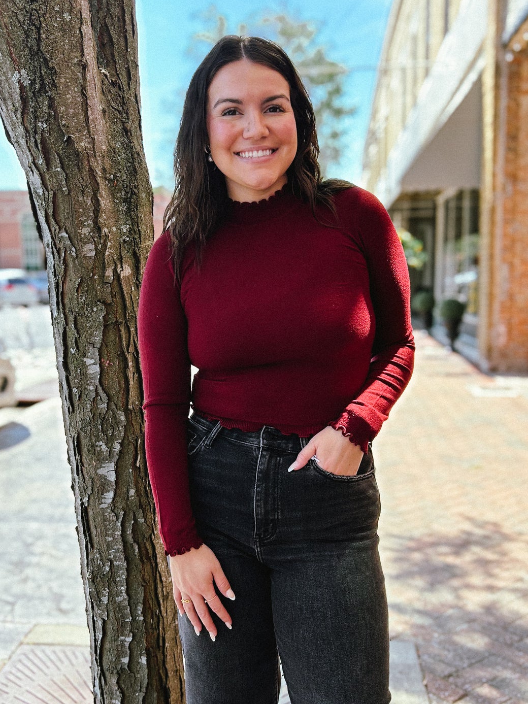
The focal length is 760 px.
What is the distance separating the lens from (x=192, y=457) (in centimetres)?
166

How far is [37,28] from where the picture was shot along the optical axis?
1862 mm

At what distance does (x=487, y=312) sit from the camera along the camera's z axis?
37.4 ft

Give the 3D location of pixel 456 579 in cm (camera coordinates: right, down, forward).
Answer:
(102, 120, 397)

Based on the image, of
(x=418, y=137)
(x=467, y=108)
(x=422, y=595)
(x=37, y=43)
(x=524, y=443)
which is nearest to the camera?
(x=37, y=43)

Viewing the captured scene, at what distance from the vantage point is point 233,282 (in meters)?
1.61

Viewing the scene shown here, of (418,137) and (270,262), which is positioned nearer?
(270,262)

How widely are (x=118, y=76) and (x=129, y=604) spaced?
147cm

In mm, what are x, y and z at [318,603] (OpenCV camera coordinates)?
(111, 518, 1543)

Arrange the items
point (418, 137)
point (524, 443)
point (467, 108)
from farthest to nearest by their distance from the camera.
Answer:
point (418, 137)
point (467, 108)
point (524, 443)

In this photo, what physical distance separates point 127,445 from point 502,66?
10518 mm

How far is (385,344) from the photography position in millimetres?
1717

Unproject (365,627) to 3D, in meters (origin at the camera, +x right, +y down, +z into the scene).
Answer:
(0.21, 0.57, 1.55)

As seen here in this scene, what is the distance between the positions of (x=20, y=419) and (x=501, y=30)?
855 centimetres

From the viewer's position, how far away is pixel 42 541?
460cm

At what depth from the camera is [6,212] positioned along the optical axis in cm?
5669

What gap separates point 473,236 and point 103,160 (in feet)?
45.7

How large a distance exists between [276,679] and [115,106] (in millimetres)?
1507

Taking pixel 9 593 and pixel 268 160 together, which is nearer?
pixel 268 160

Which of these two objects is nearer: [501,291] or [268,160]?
[268,160]

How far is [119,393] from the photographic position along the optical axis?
81.7 inches

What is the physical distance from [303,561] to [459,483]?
14.5 ft

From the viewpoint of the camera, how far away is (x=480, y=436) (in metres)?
7.21
